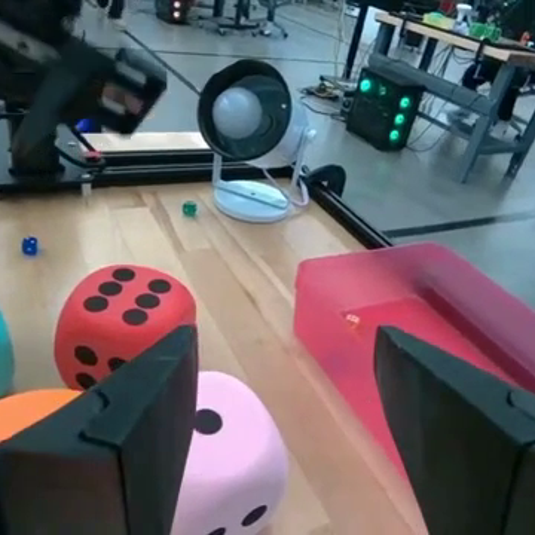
Operator: If the gripper drifted off the pink die at (238, 459) and ended up over the red die at (128, 303), which way did it drift, left or right?
Robot: left
Operator: Dragging the mouse pointer from the red die at (128, 303) to the pink die at (238, 459) in this image, which way would it move, right or left?
Robot: right
